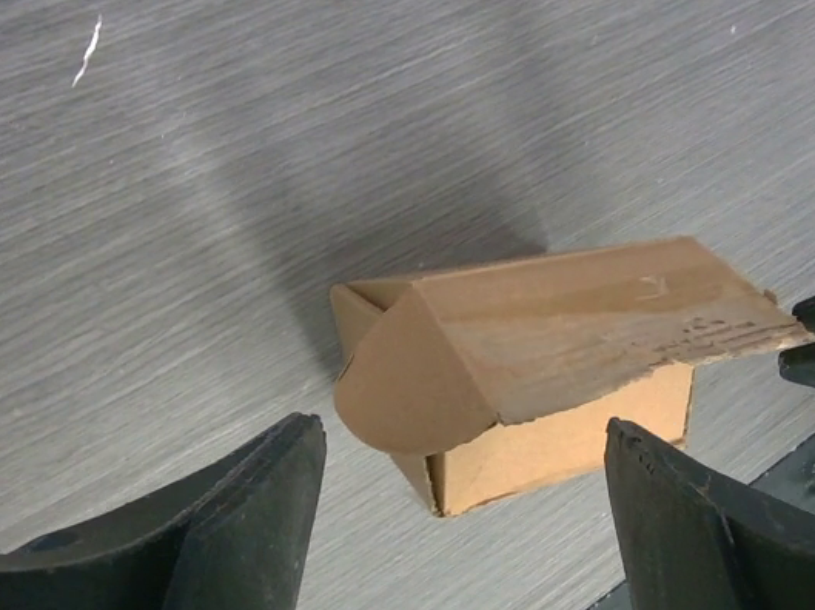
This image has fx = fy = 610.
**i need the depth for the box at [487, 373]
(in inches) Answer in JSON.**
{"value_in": 5.9}

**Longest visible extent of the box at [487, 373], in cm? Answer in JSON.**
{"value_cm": 14.6}

